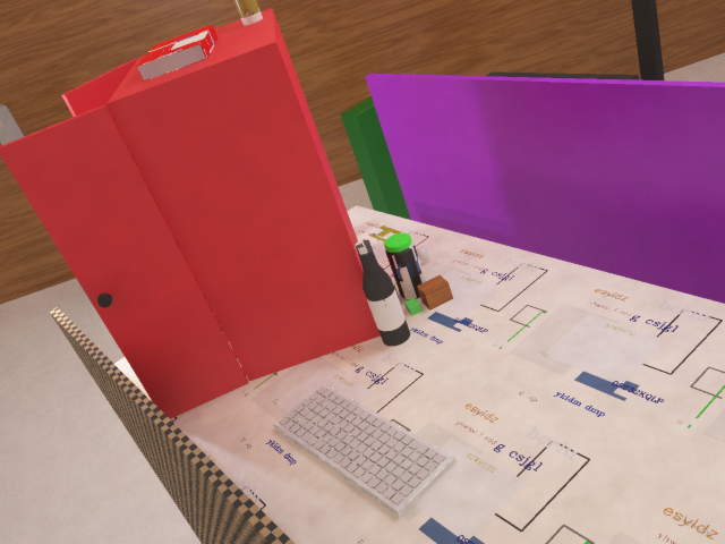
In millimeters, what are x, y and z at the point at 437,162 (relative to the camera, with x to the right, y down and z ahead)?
(210, -304, 1978)

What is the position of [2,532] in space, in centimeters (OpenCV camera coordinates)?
(-126.0, 91.1, 248.9)

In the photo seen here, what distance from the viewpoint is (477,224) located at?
6.544 ft

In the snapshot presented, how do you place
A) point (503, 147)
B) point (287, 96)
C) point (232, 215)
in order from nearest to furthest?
point (287, 96)
point (232, 215)
point (503, 147)

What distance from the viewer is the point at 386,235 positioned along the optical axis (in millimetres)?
1870

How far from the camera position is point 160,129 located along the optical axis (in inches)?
48.61

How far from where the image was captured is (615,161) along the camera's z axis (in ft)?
4.91

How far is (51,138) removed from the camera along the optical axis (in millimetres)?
1191

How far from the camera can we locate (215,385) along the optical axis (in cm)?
147.8

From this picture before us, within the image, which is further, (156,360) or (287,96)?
(156,360)

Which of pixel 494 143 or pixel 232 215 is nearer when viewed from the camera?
pixel 232 215

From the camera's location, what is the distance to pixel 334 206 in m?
1.34

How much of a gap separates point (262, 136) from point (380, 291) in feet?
1.22

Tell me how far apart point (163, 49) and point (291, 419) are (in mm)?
733

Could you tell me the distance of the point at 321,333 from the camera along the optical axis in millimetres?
1475

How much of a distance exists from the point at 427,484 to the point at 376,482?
8.4 cm

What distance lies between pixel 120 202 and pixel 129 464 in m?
1.61
